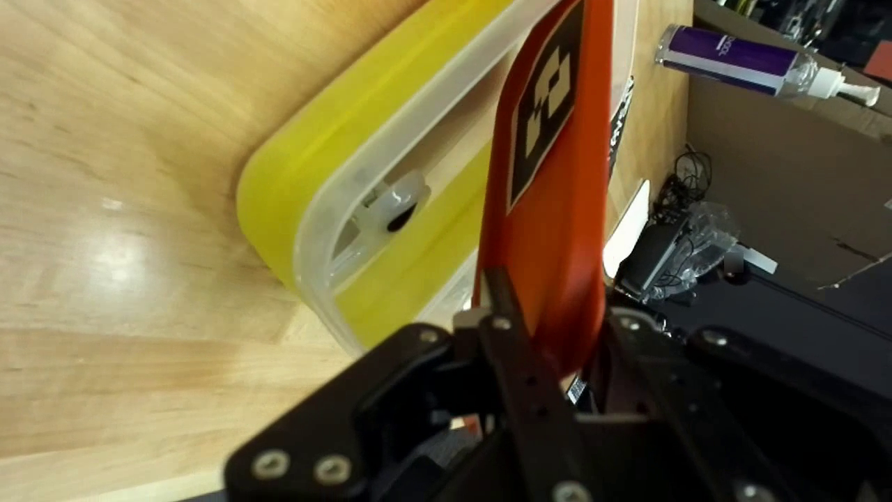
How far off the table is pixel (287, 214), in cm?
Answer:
4.3 centimeters
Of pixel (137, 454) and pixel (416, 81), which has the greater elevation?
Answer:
pixel (416, 81)
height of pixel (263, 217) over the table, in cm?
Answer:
2.8 centimeters
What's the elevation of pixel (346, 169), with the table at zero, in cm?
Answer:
5.7 centimeters
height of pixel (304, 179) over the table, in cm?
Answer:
4.4 centimeters
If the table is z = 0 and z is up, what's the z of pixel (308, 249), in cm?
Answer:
5.4 centimeters
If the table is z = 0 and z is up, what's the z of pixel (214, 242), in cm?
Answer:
0.0 centimeters
